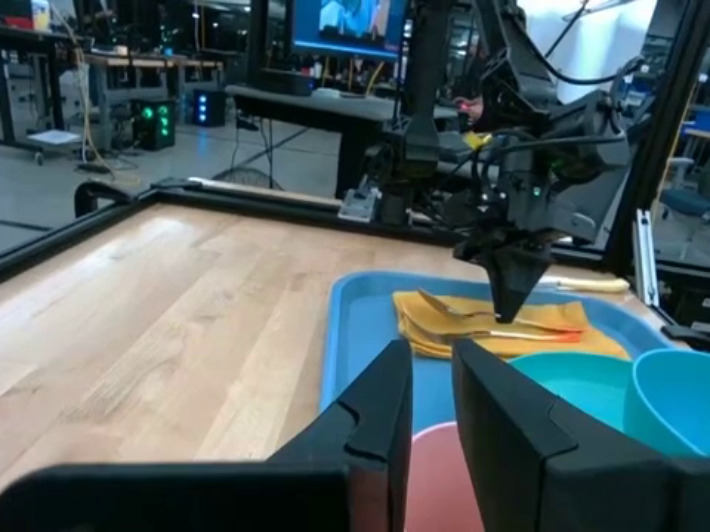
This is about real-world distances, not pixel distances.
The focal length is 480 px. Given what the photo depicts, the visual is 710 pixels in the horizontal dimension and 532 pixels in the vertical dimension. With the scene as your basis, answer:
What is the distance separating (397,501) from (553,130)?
0.46 metres

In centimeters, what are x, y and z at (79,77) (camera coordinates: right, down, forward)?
(-206.1, -141.2, 369.6)

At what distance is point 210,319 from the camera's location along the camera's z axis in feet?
1.49

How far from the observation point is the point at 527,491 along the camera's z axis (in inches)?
2.47

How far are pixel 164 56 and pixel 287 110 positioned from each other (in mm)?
3714

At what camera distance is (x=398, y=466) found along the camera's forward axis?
0.231 feet

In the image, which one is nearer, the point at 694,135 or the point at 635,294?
the point at 635,294

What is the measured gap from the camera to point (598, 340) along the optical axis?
498 mm

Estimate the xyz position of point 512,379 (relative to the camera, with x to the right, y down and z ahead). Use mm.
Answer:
(27, 20, 81)

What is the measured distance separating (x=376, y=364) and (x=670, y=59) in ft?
2.47

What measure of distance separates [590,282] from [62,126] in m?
4.58

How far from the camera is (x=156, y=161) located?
4.06 meters

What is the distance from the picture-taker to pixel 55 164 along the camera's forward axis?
3946 millimetres

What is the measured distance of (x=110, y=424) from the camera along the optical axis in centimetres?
31.9

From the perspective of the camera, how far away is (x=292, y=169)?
3.74m

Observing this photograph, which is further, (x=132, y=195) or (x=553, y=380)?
(x=132, y=195)

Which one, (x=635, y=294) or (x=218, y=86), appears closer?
(x=635, y=294)

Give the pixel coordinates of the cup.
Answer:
[422, 466]
